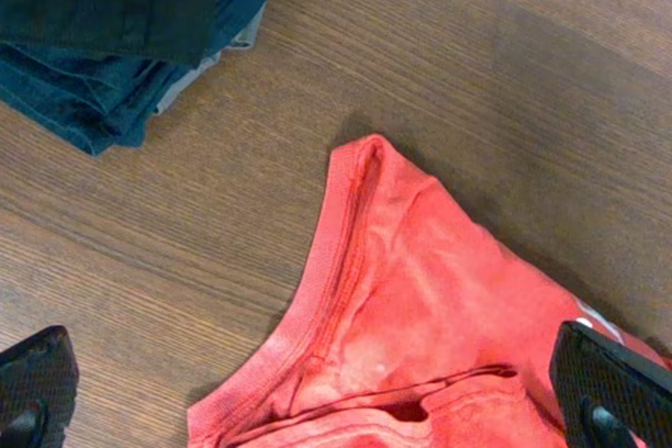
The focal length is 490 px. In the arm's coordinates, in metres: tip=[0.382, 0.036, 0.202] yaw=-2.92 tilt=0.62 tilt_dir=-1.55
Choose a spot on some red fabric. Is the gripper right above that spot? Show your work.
Red fabric: at (401, 357)
Going straight down, the gripper lands at: (267, 283)
Offset right in the picture ~ 0.083 m
Offset up in the picture ~ -0.044 m
Picture right, in the arm's axes = (cos(yaw), sin(yaw)) = (cos(-2.92), sin(-2.92)) = (-0.976, -0.220)
Picture up, in the arm's axes = (-sin(yaw), cos(yaw)) = (0.220, -0.976)
Move = offset right * picture right + offset up * picture up = 0.083 * (-0.976, -0.220) + (-0.044) * (0.220, -0.976) = (-0.091, 0.025) m
New position = tip + move = (0.382, 0.036) + (-0.091, 0.025) = (0.291, 0.061) m
Distance to move = sqrt((-0.091)**2 + 0.025**2) = 0.094 m
Lined up (within 0.02 m)? 0.094 >= 0.02, so no
